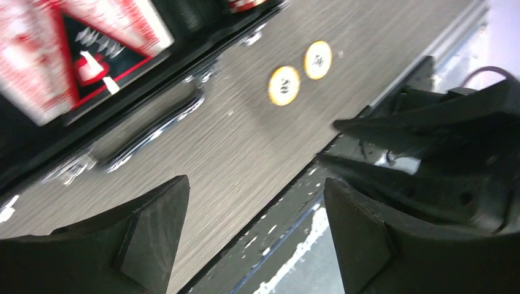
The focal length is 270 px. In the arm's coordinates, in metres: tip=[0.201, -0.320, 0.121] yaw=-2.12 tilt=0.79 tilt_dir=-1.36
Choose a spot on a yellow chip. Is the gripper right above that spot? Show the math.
Yellow chip: at (284, 82)
Going straight down, the gripper lands at: (183, 134)
Gap right in the picture ≈ 0.109 m
Gap up in the picture ≈ 0.037 m
Picture right, in the arm's axes = (cos(yaw), sin(yaw)) = (cos(-2.12), sin(-2.12)) = (-0.522, -0.853)
Picture up, in the arm's axes = (-sin(yaw), cos(yaw)) = (0.853, -0.522)
Move = gap right · picture right + gap up · picture up = 0.109 · (-0.522, -0.853) + 0.037 · (0.853, -0.522) = (-0.025, -0.112) m
New position = tip + move = (0.201, -0.320) + (-0.025, -0.112) = (0.176, -0.432) m
Length of the move = √((-0.025)² + (-0.112)²) = 0.115 m
Lined up (within 0.02 m)? 0.115 ≥ 0.02, so no
